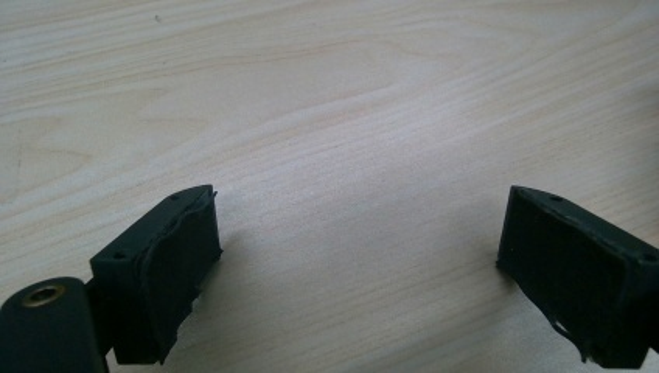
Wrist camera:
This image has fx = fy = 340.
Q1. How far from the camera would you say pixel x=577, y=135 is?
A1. 12.0cm

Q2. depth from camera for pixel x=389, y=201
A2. 11.0cm

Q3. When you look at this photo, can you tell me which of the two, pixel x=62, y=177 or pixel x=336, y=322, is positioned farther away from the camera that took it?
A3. Pixel x=62, y=177

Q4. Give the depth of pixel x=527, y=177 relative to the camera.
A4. 11.2cm

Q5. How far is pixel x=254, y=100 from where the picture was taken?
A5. 13.0cm

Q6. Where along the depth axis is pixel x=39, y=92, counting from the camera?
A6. 13.3cm

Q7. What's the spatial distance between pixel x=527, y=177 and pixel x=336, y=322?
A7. 7.8cm

